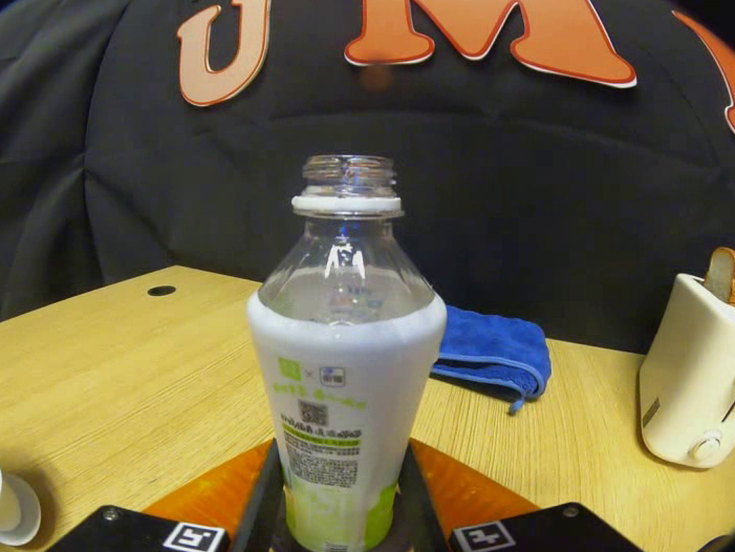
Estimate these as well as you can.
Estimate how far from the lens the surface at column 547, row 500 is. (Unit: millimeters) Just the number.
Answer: 152
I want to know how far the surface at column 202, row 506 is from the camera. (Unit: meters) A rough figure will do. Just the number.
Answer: 0.08
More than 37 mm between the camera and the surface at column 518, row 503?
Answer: Yes.
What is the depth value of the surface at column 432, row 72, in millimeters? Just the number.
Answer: 313
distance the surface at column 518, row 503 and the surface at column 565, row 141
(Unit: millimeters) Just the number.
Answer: 363
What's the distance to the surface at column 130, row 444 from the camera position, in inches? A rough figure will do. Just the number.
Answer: 7
